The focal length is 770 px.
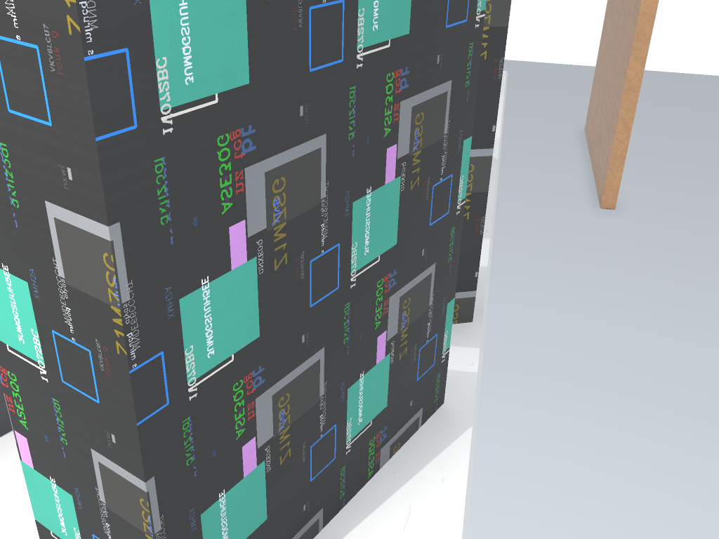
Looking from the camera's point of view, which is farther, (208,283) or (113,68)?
(208,283)

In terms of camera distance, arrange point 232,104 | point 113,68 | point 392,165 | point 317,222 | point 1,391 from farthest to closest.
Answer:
point 1,391
point 392,165
point 317,222
point 232,104
point 113,68

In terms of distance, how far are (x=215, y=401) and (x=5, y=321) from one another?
0.202 ft

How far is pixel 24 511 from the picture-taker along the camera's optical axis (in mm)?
303

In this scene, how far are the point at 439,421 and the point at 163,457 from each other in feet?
0.586

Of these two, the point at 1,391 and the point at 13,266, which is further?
the point at 1,391

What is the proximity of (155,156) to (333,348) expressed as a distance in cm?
11.2

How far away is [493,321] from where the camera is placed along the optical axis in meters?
2.086

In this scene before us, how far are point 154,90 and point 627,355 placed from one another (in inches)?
77.20

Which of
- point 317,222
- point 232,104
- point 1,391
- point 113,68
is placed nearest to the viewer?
point 113,68

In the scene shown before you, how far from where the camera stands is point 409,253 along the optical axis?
0.289 meters

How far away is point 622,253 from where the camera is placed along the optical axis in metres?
2.459

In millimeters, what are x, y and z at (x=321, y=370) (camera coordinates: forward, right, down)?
(261, -13, 34)

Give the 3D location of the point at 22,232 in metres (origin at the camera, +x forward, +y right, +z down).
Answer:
(0.187, -0.082, -0.009)

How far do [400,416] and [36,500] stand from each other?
146mm

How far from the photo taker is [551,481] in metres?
1.570

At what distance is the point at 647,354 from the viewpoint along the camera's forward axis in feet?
6.478

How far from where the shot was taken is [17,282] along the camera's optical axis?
0.198 metres

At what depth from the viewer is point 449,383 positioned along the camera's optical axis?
0.383 meters

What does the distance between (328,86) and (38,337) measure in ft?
0.340

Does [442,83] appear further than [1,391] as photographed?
No

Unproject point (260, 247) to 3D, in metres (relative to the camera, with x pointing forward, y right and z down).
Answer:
(0.211, -0.027, -0.006)

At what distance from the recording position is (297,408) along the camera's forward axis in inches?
10.02
